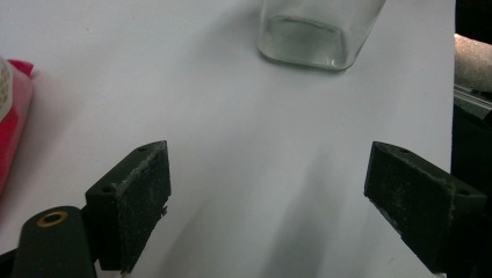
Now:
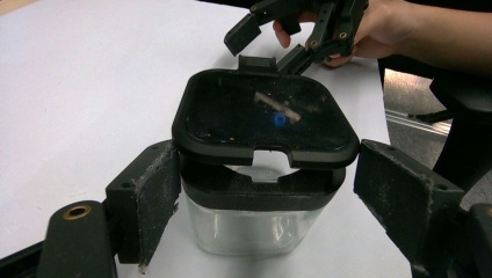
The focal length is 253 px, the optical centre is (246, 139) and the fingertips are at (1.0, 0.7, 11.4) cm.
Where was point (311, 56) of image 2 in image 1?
out of view
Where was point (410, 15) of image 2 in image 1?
out of view
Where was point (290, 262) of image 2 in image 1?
[341, 80]
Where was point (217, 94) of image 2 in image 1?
out of view
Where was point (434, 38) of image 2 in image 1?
out of view
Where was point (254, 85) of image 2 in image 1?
out of view
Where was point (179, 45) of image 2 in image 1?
out of view
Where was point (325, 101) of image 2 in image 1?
out of view
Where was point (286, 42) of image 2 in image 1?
out of view
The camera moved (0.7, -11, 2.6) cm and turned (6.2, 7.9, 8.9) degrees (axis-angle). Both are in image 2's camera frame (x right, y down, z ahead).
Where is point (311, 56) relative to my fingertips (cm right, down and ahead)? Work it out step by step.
Match in image 1: out of view, so can't triangulate
Depth by eye ≈ 21.0 cm
Right of the camera = (x - centre x) * depth / focal length = (311 - 246) * 21.0 / 253 = 5.4 cm
Down from the camera = (y - centre y) * depth / focal length = (56 - 139) * 21.0 / 253 = -6.9 cm
From the fingertips = (right, down, depth) - fingertips = (5.4, -6.9, 21.0) - (1.0, 0.7, 11.4) = (4.4, -7.6, 9.6) cm
If I closed now, would that point be between the fingertips? no
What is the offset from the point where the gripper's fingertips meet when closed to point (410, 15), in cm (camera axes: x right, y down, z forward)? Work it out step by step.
Match in image 1: out of view, so can't triangulate
Depth by eye ≈ 24.4 cm
Right of the camera ≈ 16.0 cm
Down from the camera ≈ -12.1 cm
From the fingertips = (right, down, depth) - fingertips = (16.0, -12.1, 24.4) - (1.0, 0.7, 11.4) = (15.0, -12.8, 13.0) cm
If I closed now, would that point be between the fingertips? no
